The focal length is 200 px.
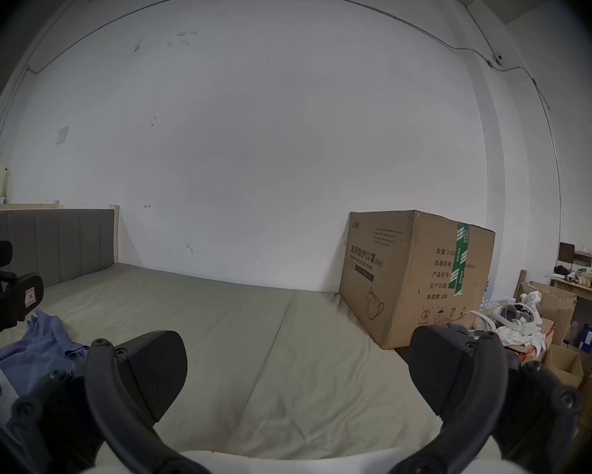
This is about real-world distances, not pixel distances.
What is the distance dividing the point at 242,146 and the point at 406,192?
3.537ft

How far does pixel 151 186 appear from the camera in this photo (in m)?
1.02

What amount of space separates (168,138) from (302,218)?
100.0cm

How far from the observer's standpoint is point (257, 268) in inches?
45.03

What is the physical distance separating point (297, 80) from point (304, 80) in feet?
0.15

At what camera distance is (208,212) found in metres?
1.08

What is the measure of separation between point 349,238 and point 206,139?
1.04 m

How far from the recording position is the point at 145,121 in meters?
0.96

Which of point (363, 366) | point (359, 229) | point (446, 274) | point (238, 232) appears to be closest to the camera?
point (363, 366)

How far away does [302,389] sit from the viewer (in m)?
0.40

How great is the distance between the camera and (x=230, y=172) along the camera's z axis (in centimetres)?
107.4

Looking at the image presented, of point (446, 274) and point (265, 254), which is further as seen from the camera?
point (265, 254)

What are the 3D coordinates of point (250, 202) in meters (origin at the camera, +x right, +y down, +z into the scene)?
(-0.256, -0.196, 1.104)

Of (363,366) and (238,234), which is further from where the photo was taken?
(238,234)

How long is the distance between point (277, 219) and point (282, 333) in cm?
65.0

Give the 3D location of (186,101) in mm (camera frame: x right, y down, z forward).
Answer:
(-714, -885, 983)

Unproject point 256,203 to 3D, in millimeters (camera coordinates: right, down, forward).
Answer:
(-222, -190, 1108)

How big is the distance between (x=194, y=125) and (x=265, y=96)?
475 millimetres

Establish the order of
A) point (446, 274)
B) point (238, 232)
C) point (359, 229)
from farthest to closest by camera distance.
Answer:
point (238, 232) → point (359, 229) → point (446, 274)

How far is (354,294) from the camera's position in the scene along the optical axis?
963 mm

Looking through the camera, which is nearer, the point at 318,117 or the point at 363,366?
the point at 363,366

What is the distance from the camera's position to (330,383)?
42.5 cm

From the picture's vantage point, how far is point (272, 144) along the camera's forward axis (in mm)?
1081
